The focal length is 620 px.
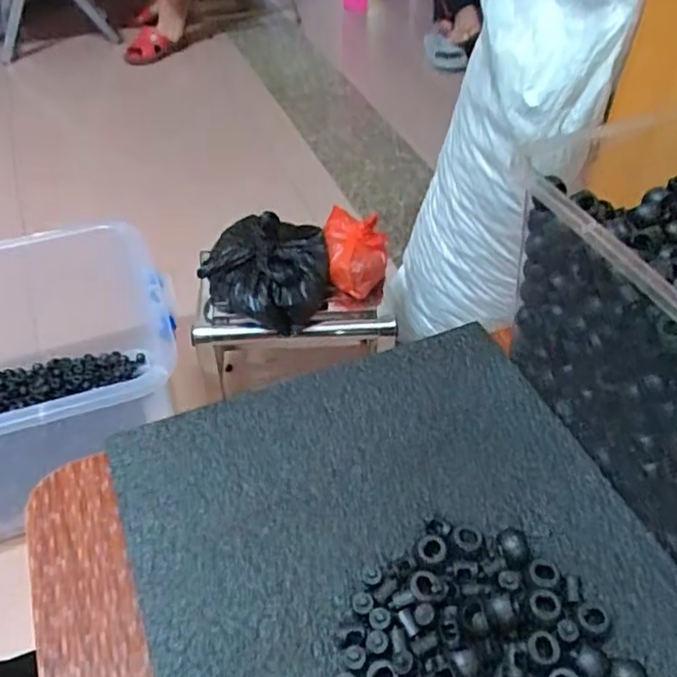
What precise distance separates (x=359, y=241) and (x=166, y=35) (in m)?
1.541

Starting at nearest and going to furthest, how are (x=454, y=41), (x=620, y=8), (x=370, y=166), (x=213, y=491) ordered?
(x=213, y=491)
(x=620, y=8)
(x=370, y=166)
(x=454, y=41)

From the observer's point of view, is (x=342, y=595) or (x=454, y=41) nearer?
(x=342, y=595)

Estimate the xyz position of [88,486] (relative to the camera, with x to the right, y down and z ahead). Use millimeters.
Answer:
(-138, 82, 344)

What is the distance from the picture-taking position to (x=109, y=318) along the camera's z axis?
1079 mm

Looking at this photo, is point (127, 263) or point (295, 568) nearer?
point (295, 568)

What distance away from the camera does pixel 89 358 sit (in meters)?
1.046

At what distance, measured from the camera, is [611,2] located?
1.911 ft

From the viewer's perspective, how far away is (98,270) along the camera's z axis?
98.7 centimetres

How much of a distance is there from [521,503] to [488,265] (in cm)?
59.9

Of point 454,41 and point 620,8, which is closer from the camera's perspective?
point 620,8

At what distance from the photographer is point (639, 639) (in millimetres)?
281

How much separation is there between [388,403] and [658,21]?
450 millimetres

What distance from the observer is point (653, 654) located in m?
0.277

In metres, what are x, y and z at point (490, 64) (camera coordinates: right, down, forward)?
(0.169, -0.304, 0.691)

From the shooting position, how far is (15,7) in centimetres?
238.3

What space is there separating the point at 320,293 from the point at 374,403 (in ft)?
1.718

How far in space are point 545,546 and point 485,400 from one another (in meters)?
0.093

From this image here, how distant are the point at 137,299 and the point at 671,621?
0.928m

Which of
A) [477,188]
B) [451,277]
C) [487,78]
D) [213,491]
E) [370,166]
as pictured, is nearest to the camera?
[213,491]

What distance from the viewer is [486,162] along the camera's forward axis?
2.514 ft

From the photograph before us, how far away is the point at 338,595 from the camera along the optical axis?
297 millimetres

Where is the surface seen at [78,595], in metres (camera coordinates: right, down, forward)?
(-0.127, 0.125, 0.303)
